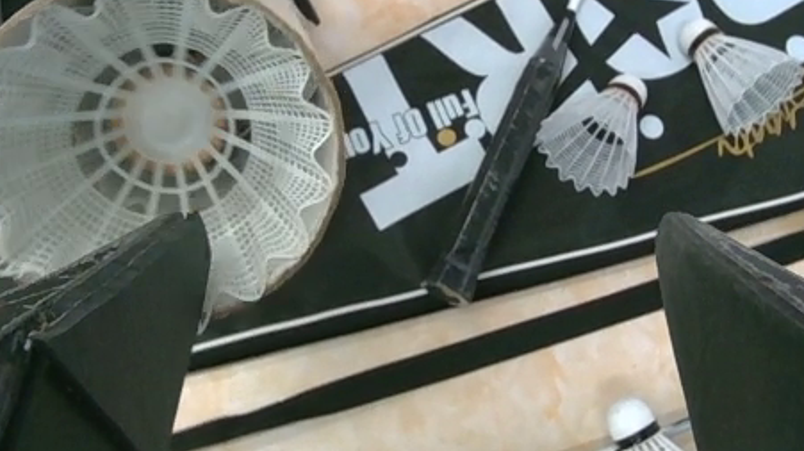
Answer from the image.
(1) From the camera's view, the space between the racket handle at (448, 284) and the white shuttlecock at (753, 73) lies on which side of the white shuttlecock, right or left?
Solution: left
(2) If you trim the photo inward from its left edge, which gets cut off first, the white shuttlecock or the racket handle?
Solution: the racket handle
